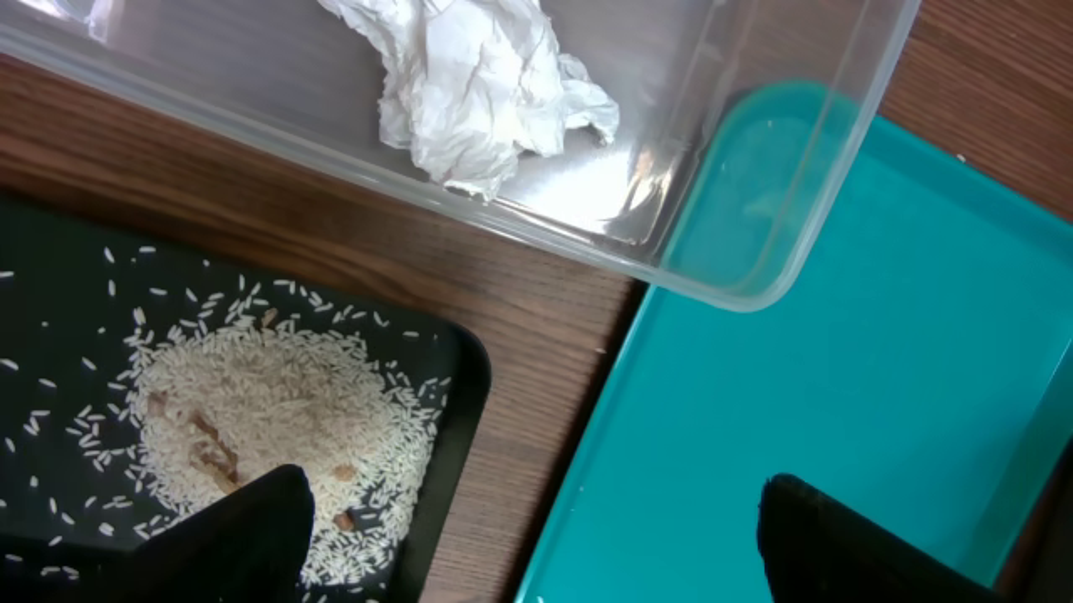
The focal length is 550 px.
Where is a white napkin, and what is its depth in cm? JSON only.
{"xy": [487, 99], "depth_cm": 21.2}
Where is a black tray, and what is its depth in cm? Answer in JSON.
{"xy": [54, 293], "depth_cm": 22.6}
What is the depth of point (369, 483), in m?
0.268
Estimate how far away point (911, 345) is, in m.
0.321
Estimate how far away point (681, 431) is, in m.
0.299
